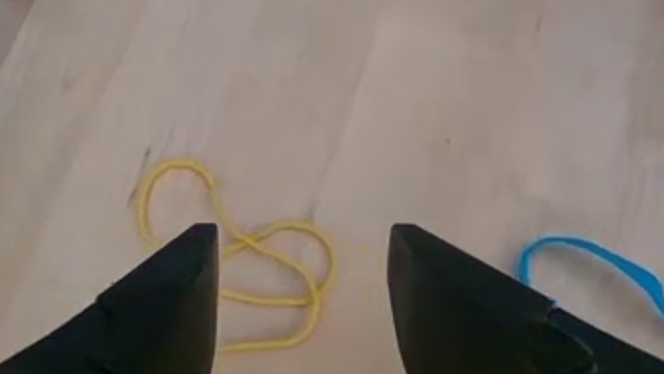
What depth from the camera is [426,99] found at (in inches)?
9.33

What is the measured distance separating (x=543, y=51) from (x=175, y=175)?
0.474ft

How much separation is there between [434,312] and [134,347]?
0.042 m

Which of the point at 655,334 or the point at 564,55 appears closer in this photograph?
the point at 655,334

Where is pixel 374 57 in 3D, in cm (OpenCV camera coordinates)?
(1.6, -5.0, 24.1)

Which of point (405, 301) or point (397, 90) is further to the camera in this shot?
point (397, 90)

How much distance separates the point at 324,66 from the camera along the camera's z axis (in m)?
0.240

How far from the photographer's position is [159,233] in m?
0.222

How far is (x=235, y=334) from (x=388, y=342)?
5.1 centimetres

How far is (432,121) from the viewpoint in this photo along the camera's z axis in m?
0.235

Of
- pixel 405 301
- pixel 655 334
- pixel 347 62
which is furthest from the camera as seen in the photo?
pixel 347 62

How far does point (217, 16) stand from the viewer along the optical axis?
24.5 cm

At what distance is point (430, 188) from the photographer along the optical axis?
228 millimetres

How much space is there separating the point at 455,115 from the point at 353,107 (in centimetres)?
3.7

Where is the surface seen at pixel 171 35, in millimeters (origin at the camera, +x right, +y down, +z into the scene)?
(-65, -61, 242)

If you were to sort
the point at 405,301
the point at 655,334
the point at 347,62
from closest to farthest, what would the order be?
the point at 405,301 < the point at 655,334 < the point at 347,62

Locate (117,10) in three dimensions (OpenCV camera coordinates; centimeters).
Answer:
(-8.9, -7.3, 24.5)

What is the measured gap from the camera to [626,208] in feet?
0.748

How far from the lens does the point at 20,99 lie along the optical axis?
23.4cm

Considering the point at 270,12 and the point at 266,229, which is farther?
the point at 270,12

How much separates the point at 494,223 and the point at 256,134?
8.9 cm

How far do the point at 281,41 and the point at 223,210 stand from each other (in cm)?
7.0

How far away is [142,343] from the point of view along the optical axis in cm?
6.3
